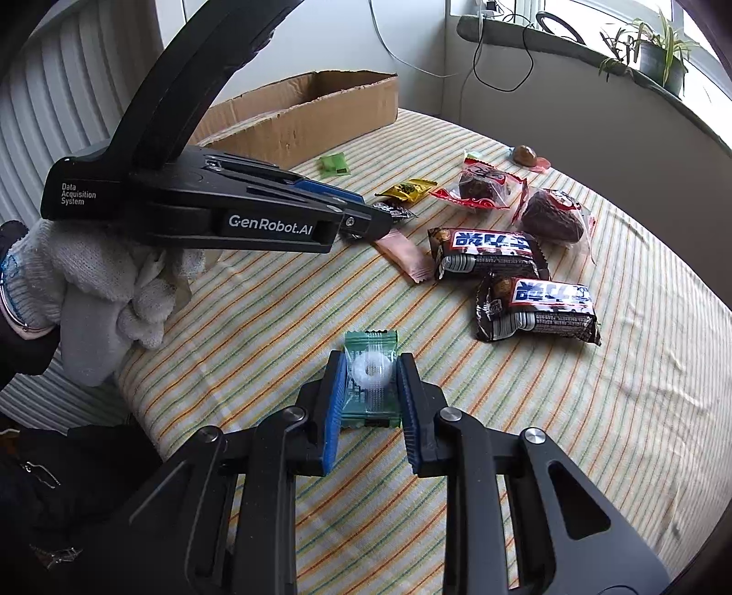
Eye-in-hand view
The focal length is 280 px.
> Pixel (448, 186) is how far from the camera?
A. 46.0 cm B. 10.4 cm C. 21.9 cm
C
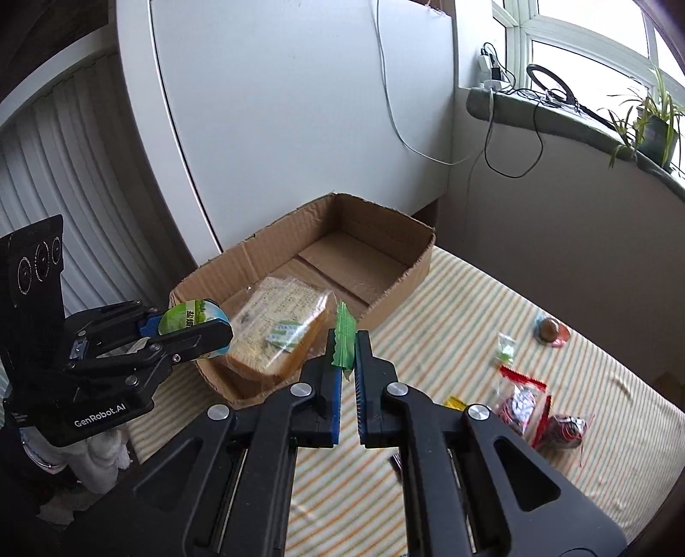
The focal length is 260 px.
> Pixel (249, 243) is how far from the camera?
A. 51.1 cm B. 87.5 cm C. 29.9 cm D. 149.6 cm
C
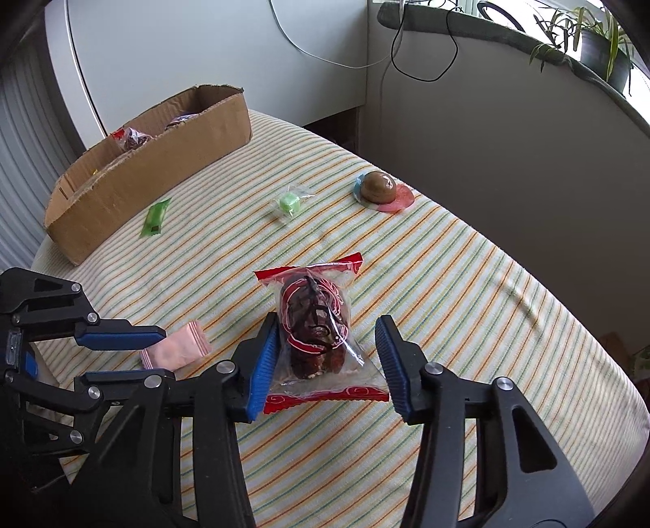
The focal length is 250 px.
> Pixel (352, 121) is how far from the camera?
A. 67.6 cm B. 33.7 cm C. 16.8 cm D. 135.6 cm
A
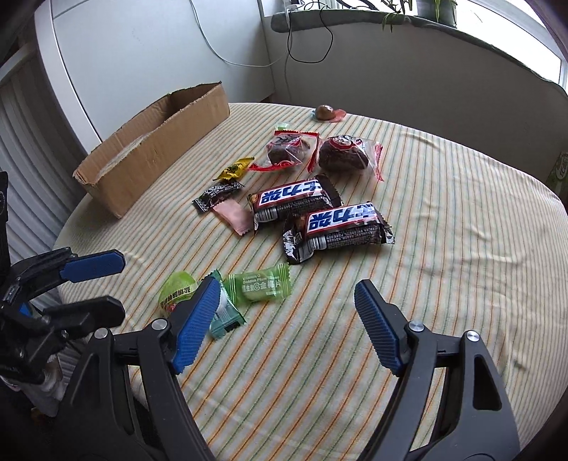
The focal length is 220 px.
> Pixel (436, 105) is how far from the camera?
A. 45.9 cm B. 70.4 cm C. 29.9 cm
A
